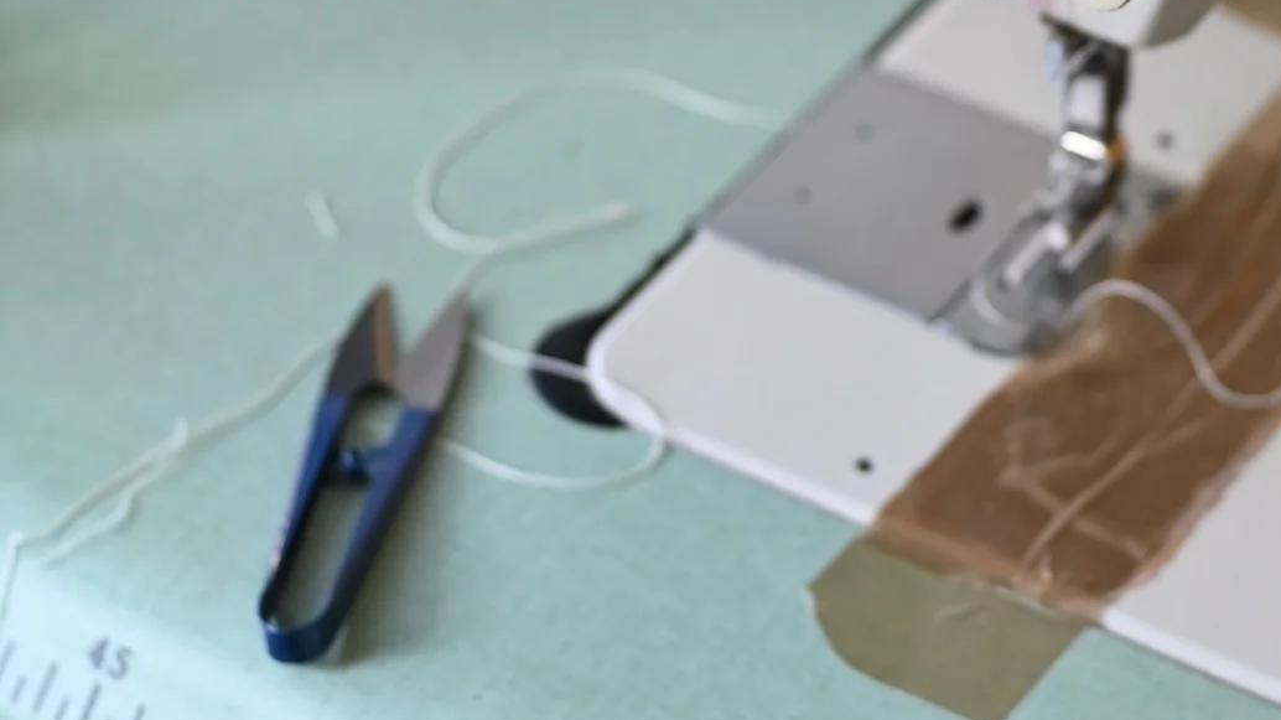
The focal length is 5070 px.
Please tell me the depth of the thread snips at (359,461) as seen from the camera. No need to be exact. Roughly 99 cm
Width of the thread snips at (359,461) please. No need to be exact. Roughly 2 cm
